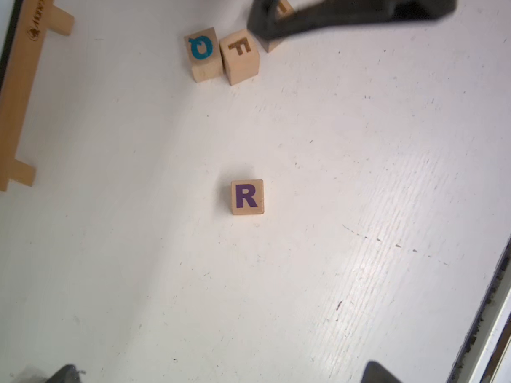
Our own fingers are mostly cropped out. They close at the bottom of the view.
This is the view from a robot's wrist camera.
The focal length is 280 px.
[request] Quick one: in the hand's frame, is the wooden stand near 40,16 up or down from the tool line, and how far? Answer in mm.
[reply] The gripper should go 124 millimetres up.
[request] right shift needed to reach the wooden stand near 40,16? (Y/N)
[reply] N.
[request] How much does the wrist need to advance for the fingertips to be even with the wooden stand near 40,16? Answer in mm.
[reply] Around 240 millimetres to go.
